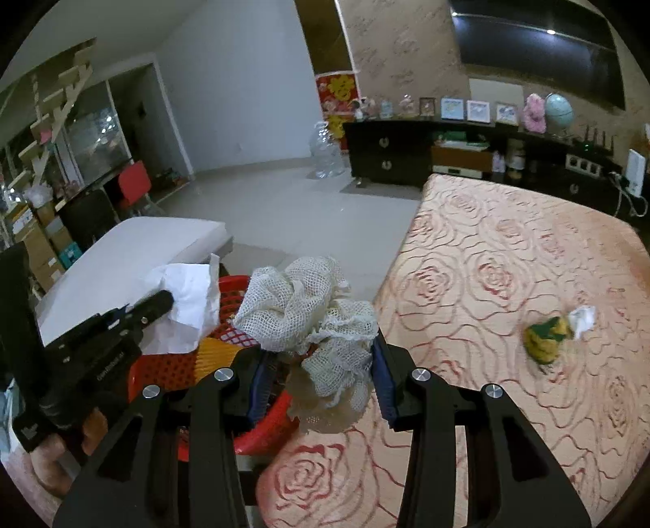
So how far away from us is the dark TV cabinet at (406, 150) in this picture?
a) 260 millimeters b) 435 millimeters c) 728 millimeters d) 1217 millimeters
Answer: d) 1217 millimeters
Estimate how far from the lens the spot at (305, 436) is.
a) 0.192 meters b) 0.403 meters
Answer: a) 0.192 meters
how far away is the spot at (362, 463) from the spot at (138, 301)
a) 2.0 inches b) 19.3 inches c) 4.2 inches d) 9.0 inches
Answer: d) 9.0 inches
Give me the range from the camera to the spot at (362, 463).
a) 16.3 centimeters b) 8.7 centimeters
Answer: a) 16.3 centimeters
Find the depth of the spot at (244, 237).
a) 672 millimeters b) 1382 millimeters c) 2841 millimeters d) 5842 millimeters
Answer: b) 1382 millimeters
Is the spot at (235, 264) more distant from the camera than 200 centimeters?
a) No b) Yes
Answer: a) No
